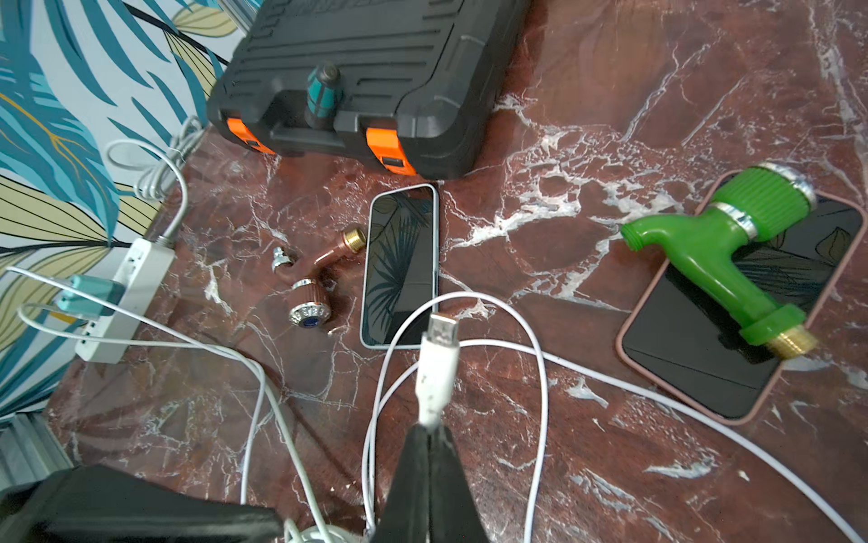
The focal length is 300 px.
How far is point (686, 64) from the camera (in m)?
0.262
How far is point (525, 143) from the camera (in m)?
0.295
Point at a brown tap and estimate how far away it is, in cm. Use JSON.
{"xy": [312, 294], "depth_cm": 28.9}
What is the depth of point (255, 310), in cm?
35.4
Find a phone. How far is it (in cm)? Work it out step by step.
Location: (402, 269)
Edges: (395, 332), (408, 189)
Size in pixels = sqrt((408 - 395)^2 + (332 - 189)^2) = 144 px
Physical size ≈ 13.5 cm
Distance from the camera = focal length * physical size / size in pixels = 300 * 13.5 / 144 = 28.1 cm
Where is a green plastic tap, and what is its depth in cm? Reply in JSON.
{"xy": [723, 263], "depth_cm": 18.4}
